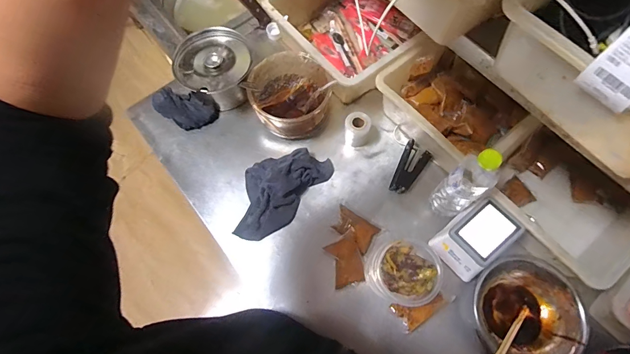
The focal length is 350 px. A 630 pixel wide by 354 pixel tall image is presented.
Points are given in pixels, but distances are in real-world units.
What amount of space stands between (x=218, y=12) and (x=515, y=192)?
1.139 m

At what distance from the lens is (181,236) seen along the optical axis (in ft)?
5.277

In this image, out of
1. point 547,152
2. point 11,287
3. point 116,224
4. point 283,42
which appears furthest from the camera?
point 116,224

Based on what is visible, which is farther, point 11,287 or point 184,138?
point 184,138

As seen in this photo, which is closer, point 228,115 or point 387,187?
point 387,187

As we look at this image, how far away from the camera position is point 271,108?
81.0 cm

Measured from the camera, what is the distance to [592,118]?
41.1 cm

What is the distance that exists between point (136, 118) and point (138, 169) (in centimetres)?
93.6

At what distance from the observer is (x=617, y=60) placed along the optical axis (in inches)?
13.52

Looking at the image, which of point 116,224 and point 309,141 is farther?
point 116,224

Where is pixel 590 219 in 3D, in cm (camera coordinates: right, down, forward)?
(55.8, 8.6, 71.0)

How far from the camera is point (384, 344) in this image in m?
0.638

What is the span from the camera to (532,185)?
76.3cm

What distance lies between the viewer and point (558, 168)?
2.522 feet

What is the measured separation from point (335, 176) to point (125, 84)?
130.0 cm

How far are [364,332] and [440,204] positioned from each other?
29.2cm

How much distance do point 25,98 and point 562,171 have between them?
0.904m

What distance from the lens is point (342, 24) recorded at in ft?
2.955

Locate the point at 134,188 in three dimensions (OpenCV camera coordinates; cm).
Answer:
(-84.4, 5.5, 163.8)

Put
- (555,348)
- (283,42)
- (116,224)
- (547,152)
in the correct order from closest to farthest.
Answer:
(555,348) → (547,152) → (283,42) → (116,224)

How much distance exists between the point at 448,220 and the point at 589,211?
0.295 m

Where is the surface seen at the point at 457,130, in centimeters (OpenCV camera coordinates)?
(31.1, -10.1, 76.5)

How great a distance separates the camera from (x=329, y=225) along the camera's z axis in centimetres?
70.7
